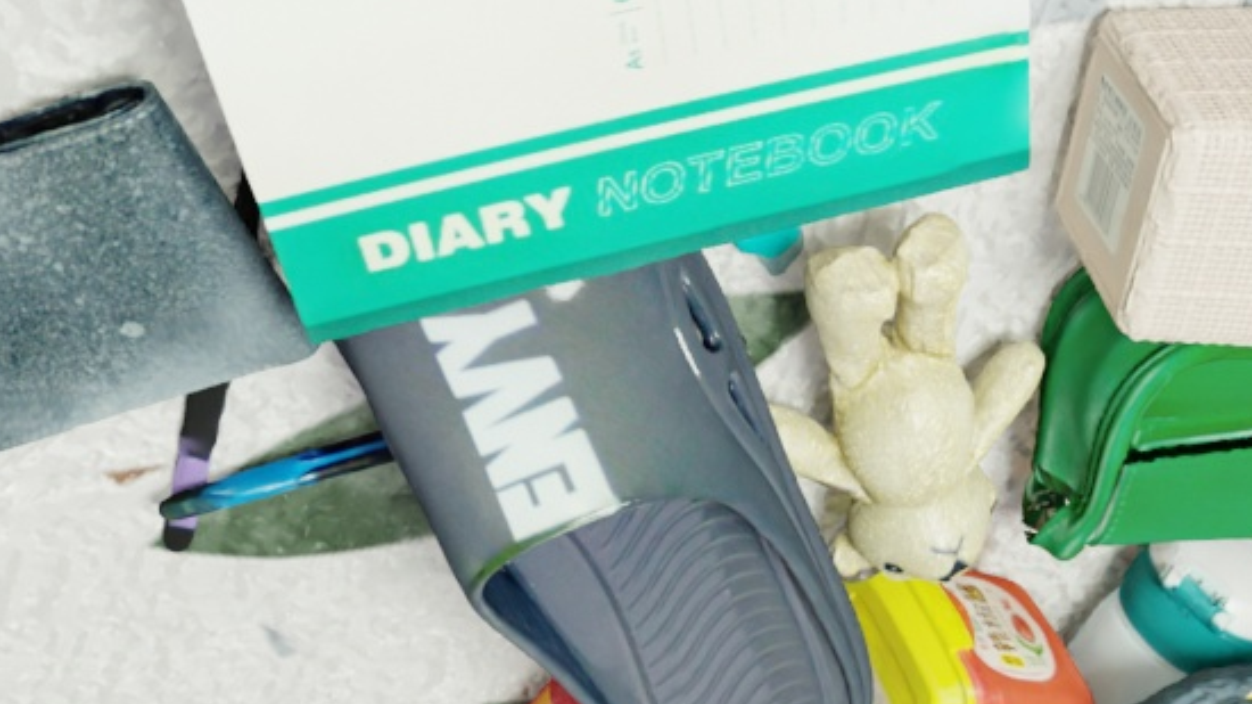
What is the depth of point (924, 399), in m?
0.647
